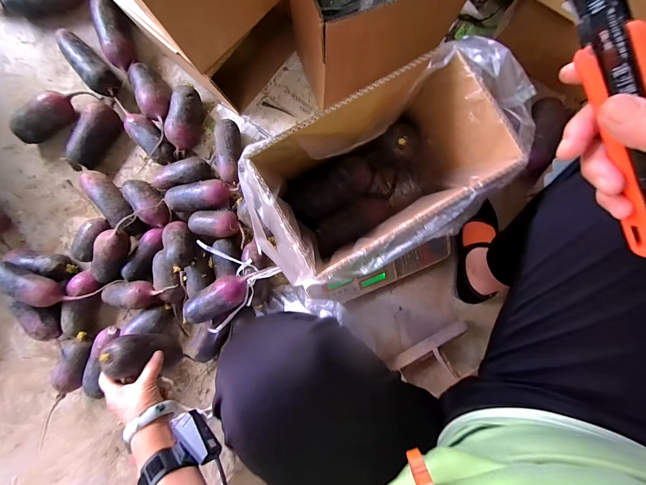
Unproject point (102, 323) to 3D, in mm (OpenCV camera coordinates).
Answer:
(-511, 187, 641)

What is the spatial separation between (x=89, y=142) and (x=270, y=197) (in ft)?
1.84

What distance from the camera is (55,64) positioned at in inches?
24.38

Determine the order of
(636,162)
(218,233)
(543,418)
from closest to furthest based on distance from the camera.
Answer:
(636,162)
(543,418)
(218,233)

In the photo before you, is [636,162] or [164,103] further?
[164,103]

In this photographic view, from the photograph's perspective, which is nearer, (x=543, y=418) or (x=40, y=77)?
(x=543, y=418)

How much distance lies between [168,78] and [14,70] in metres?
0.33

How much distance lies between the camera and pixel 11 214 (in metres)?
0.62

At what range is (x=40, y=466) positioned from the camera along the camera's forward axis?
24.83 inches

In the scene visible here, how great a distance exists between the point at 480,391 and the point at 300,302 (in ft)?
1.11

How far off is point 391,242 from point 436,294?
0.42 meters

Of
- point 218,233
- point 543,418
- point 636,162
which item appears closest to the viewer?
point 636,162

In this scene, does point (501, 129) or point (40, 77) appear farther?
point (40, 77)

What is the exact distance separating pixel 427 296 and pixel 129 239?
66.3cm

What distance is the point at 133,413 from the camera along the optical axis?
1.329 ft

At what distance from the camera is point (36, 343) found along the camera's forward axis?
2.097ft

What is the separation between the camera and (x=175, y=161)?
1.922 ft

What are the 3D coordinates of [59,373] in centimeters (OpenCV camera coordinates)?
(-54.4, 27.0, 57.3)

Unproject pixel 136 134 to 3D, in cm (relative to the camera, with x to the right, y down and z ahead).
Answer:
(-38.5, -22.3, 57.3)

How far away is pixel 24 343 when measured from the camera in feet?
2.09

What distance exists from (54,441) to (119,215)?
53.8cm

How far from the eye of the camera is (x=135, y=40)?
1.976 feet

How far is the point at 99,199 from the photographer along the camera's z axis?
0.56 metres
